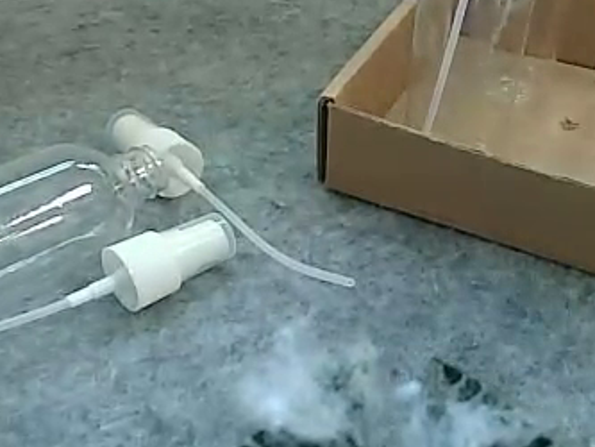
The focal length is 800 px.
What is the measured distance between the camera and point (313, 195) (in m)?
0.33

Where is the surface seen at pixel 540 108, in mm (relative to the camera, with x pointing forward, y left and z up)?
(371, -114, 55)

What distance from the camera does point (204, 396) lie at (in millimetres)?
251

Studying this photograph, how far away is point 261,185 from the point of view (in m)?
0.33

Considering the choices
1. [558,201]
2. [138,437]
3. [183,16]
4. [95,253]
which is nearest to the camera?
[138,437]

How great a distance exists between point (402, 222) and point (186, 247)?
85 mm

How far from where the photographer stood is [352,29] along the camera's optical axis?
43.0 centimetres

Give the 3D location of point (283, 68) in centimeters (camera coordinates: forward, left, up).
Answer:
(40.0, 0.7, 7.5)

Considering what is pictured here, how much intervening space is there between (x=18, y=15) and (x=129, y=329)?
0.762 ft

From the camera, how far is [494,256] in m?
0.30

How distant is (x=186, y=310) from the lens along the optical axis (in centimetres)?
27.9

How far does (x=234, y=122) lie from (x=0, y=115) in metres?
0.10

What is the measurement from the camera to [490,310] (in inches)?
10.87

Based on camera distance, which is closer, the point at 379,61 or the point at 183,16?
the point at 379,61

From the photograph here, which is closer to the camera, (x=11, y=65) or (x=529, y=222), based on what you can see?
(x=529, y=222)

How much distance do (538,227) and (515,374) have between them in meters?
0.06

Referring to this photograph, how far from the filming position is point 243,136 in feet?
1.17

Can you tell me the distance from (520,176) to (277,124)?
127 mm

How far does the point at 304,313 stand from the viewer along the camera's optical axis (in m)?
0.28

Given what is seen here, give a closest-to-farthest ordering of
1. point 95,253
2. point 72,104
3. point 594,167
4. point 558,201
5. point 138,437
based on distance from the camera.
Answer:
point 138,437 < point 558,201 < point 95,253 < point 594,167 < point 72,104

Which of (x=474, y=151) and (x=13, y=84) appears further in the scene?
(x=13, y=84)

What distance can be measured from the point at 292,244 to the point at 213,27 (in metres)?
0.17

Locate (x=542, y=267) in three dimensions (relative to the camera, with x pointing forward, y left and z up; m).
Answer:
(0.292, -0.091, -0.016)
